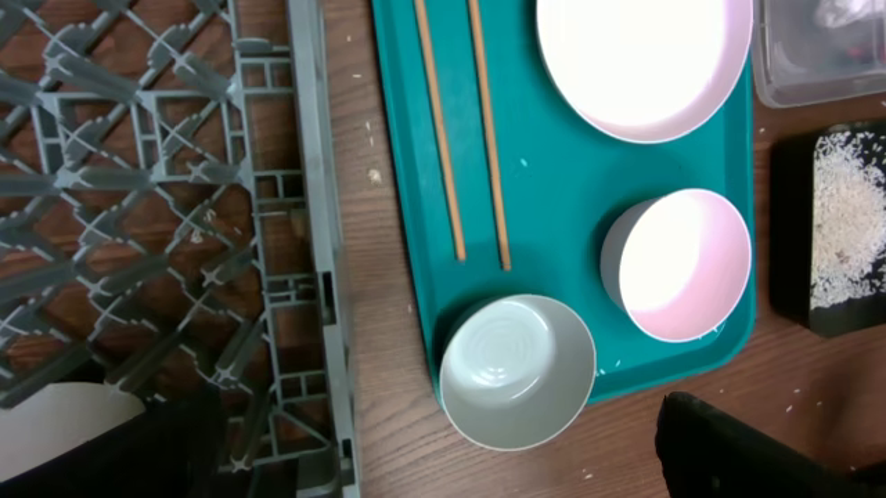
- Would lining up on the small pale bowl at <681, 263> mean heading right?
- Yep.
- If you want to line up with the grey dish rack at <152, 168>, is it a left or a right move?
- Left.
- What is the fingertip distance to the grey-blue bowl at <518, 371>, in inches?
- 11.4 in.
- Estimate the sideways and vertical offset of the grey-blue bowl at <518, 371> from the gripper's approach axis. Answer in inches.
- 2.4 in to the right; 7.1 in down.
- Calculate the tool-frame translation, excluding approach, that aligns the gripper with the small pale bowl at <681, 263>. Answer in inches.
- 8.0 in to the right; 4.2 in down.
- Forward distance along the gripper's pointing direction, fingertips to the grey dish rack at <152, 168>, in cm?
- 20.1 cm.
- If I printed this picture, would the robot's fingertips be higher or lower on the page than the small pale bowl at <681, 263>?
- Lower.
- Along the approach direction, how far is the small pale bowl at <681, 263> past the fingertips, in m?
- 0.271 m.
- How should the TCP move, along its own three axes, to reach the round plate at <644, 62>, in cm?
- 15.8 cm to the right; 5.0 cm up; 31.3 cm forward.
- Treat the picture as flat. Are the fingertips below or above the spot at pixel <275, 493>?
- Above.
